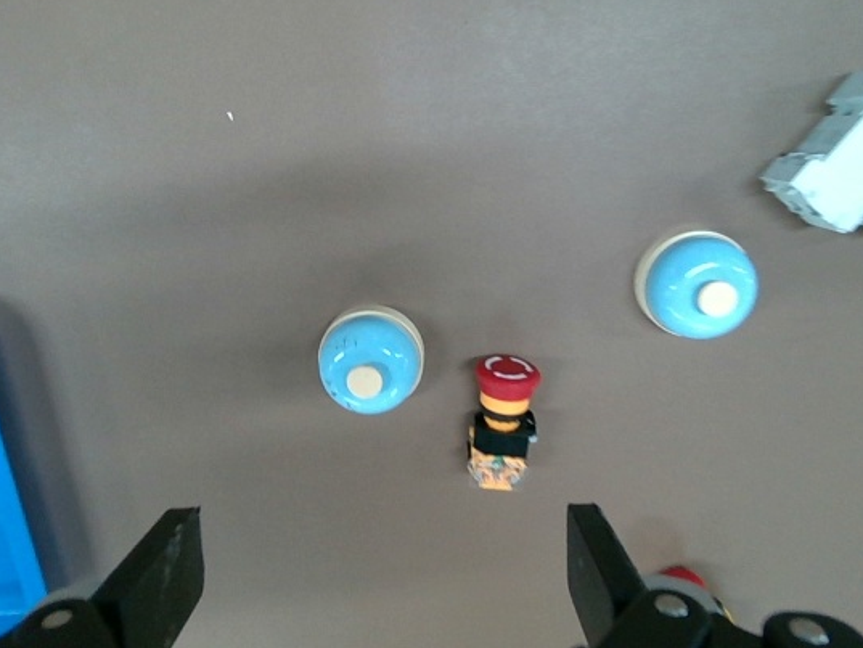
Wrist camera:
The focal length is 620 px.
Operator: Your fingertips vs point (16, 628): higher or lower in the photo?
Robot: higher
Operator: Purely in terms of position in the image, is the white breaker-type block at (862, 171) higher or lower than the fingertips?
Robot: higher
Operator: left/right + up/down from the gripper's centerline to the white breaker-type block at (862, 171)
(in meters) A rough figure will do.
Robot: right: 0.24 metres / up: 0.10 metres
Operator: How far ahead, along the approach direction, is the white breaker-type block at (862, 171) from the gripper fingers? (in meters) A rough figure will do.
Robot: around 0.16 metres
